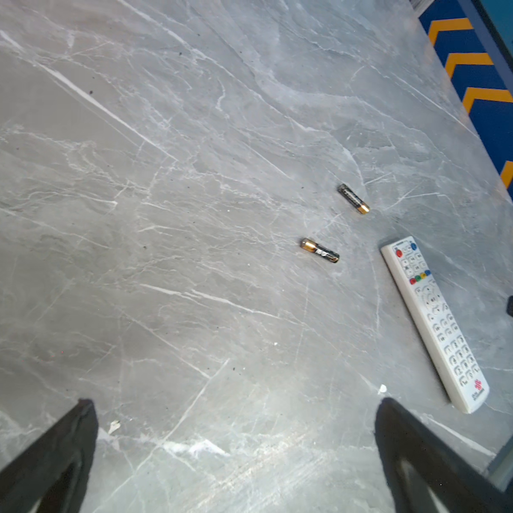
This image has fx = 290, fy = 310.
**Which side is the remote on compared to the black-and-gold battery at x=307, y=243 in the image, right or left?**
Right

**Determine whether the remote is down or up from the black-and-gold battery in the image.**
Down

